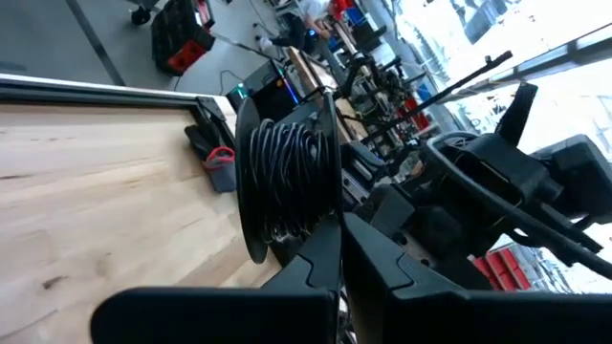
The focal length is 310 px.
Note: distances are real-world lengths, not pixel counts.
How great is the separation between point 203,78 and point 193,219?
2161 mm

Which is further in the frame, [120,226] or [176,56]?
[176,56]

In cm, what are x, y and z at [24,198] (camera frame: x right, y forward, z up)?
(-29.0, 31.4, -2.4)

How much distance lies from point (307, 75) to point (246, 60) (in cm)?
166.1

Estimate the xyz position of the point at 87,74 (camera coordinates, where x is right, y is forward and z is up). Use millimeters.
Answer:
(-1063, 1478, 485)

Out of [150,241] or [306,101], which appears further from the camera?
[306,101]

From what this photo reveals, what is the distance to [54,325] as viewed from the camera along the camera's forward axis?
0.927 feet

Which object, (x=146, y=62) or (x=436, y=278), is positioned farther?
(x=146, y=62)

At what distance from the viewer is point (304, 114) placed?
6.941 ft

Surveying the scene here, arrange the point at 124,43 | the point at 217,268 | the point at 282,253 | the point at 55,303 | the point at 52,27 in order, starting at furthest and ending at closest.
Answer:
the point at 124,43
the point at 52,27
the point at 282,253
the point at 217,268
the point at 55,303

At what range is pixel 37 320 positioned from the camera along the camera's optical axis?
0.28m

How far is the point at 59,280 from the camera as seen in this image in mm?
304

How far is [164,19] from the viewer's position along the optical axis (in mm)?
2036

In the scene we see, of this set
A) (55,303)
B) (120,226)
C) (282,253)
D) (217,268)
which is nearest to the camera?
(55,303)

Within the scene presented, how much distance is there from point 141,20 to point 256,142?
7.844 feet

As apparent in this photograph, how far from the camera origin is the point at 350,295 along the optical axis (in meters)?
0.09

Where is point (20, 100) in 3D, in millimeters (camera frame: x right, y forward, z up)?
(-336, 359, 86)

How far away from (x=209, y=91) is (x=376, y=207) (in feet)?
7.90

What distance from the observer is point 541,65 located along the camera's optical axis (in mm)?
2736

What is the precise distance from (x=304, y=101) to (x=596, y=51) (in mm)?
1951

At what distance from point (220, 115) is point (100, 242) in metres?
0.40

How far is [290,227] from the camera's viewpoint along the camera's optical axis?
120 millimetres

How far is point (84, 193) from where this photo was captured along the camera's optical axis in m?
0.37
